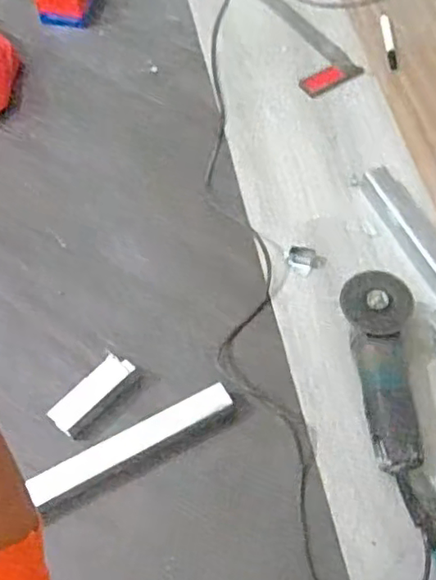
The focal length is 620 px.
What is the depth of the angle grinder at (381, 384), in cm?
83.1
